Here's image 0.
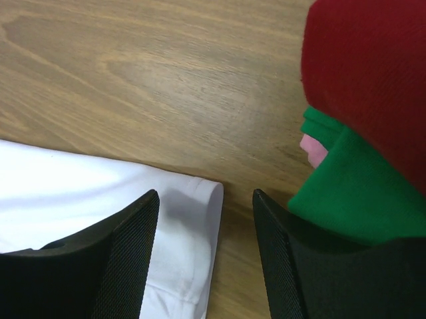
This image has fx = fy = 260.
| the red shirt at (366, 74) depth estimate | 2.0 inches |
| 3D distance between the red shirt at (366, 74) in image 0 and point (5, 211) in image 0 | 11.5 inches |
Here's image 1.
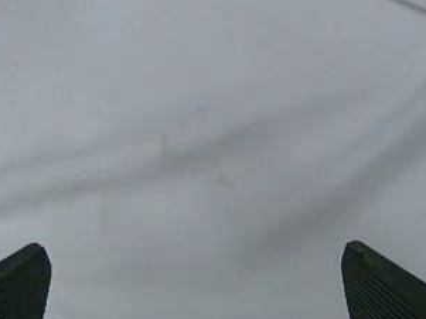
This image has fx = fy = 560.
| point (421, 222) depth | 10.4 inches |
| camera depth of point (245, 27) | 12.0 inches |
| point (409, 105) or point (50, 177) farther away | point (50, 177) |
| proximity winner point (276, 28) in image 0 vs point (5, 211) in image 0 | point (276, 28) in image 0 |
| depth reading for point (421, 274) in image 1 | 10.3 inches |
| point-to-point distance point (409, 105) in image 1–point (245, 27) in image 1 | 3.8 inches |
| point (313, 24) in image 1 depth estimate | 11.7 inches |
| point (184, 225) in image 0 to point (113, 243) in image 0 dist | 3.5 inches |
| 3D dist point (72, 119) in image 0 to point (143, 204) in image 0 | 4.8 inches |
